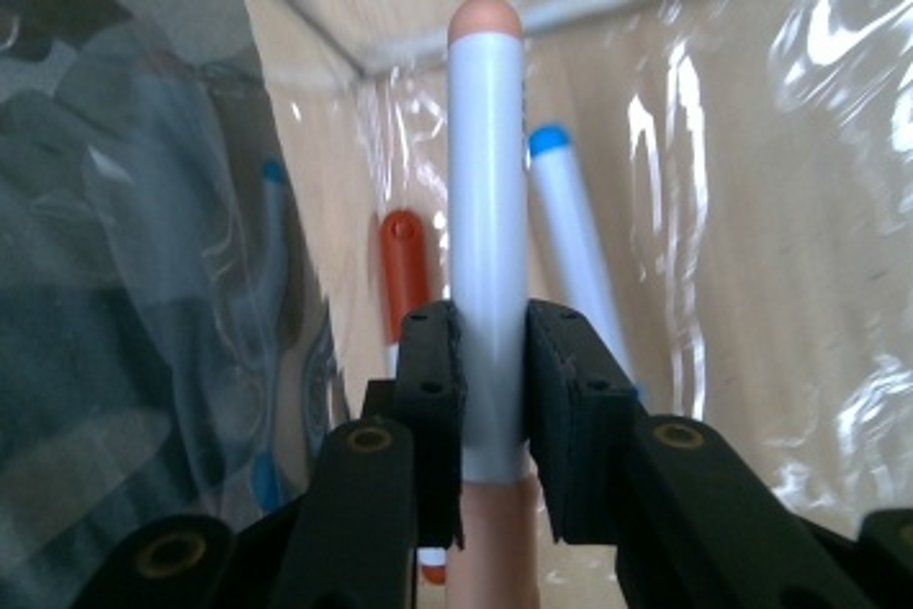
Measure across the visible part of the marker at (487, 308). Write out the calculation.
Physical size ~ 1.4 cm
Edges: (456, 308), (525, 308)
Size in pixels = 525 - 456 = 69 px
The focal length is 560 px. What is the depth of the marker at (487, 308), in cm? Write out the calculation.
Distance = focal length * physical size / size in pixels = 560 * 1.4 / 69 = 11.4 cm
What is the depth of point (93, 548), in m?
0.226
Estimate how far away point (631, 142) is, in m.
0.187
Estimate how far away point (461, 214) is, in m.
0.117
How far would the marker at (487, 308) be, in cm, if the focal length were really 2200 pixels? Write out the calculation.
Distance = focal length * physical size / size in pixels = 2200 * 1.4 / 69 = 44.6 cm
